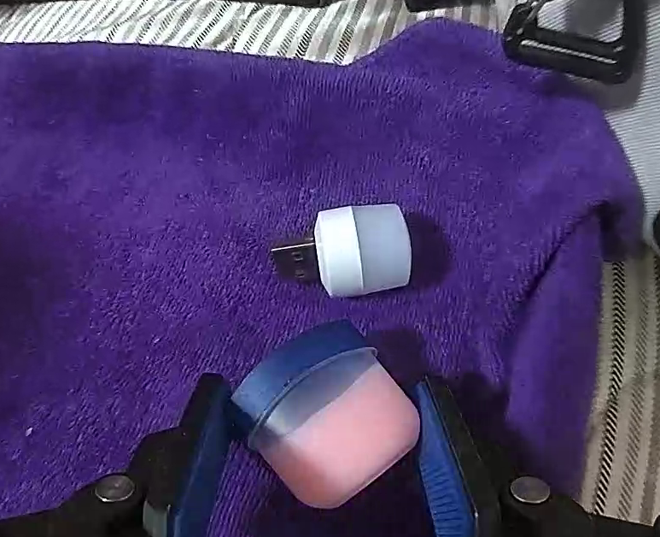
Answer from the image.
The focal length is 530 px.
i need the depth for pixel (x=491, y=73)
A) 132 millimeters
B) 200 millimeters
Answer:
A)
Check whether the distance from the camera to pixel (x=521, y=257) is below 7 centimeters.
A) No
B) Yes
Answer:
A)
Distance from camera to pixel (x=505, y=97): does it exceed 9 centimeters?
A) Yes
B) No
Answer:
A)
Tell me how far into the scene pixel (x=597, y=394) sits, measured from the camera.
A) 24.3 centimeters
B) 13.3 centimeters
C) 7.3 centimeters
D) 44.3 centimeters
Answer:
B)
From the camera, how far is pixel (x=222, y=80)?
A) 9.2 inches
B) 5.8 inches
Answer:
B)
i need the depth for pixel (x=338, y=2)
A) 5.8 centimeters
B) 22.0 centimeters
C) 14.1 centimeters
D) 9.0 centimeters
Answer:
B)
